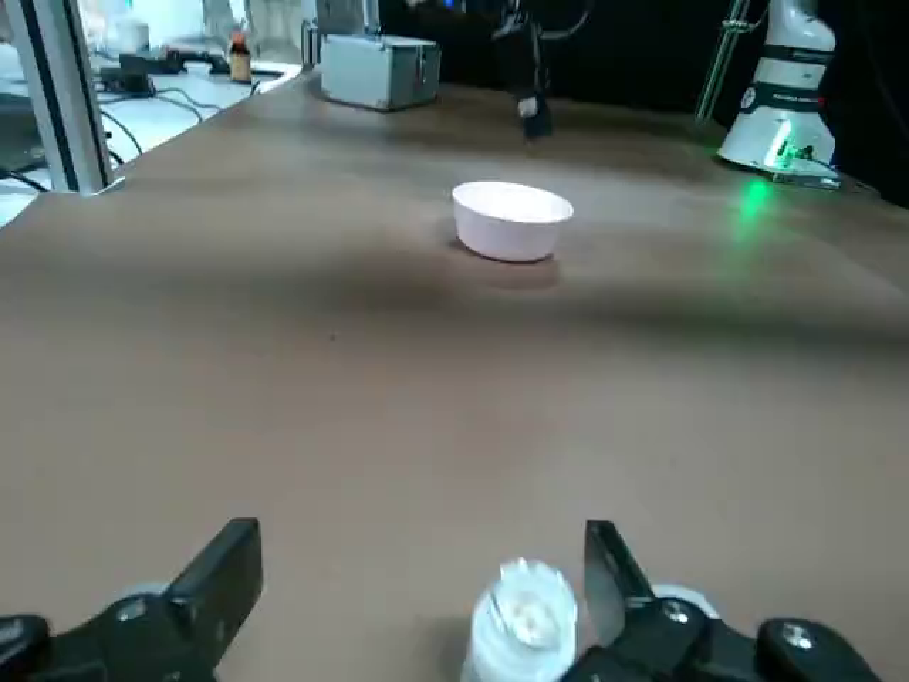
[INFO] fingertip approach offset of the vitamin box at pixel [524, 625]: 0.009 meters
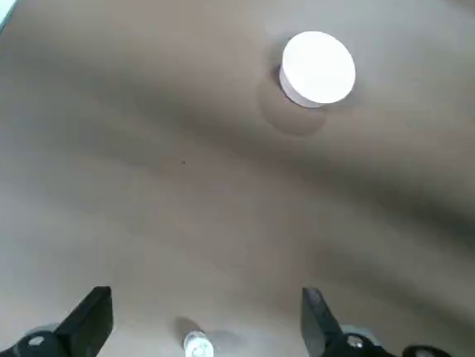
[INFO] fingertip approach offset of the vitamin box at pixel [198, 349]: 0.202 meters
